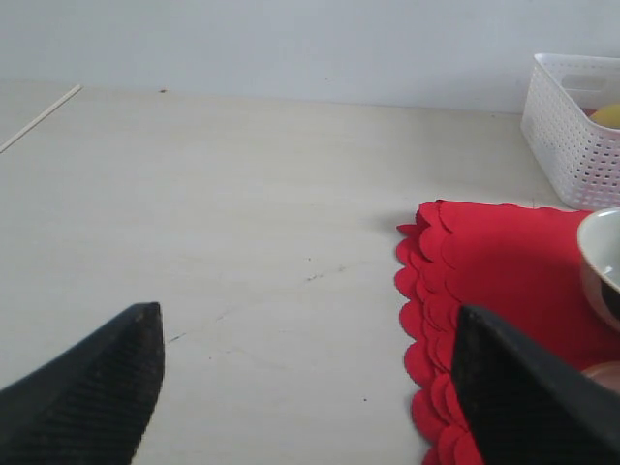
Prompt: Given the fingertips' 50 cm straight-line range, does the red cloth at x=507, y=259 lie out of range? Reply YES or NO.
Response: NO

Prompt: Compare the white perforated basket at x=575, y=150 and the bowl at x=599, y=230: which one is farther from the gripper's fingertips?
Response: The white perforated basket

